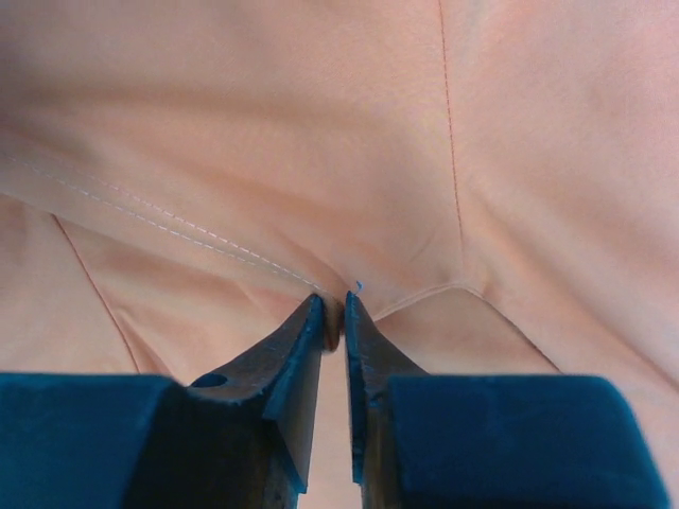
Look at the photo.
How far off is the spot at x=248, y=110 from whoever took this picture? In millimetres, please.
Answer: 156
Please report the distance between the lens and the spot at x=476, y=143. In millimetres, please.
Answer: 162
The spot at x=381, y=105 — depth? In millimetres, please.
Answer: 155
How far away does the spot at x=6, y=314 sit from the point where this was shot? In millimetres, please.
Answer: 191
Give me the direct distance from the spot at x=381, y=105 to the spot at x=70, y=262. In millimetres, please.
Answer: 150
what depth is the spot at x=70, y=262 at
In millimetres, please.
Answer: 183
